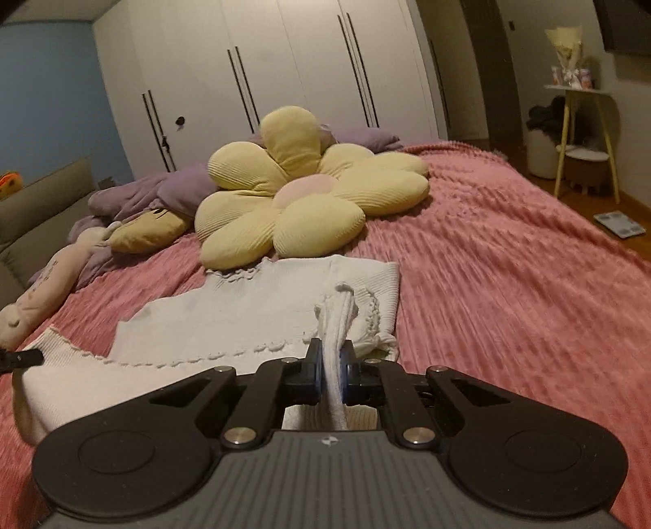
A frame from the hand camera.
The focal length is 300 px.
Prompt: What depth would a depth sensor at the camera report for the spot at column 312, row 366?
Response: Approximately 10.2 centimetres.

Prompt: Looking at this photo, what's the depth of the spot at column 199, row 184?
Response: It's about 77.1 centimetres away.

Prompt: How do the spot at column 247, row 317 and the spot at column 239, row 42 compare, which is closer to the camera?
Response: The nearer one is the spot at column 247, row 317.

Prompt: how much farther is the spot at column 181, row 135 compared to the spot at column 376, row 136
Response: That's about 93.7 centimetres.

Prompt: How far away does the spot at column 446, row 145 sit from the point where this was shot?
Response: Close to 85.9 centimetres.

